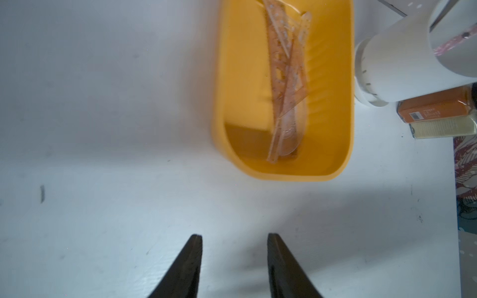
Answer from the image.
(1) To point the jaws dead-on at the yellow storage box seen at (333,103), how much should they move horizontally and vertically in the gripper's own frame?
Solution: right 12.5 cm; up 3.7 cm
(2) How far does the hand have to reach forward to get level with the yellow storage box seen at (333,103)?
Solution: 15.2 cm
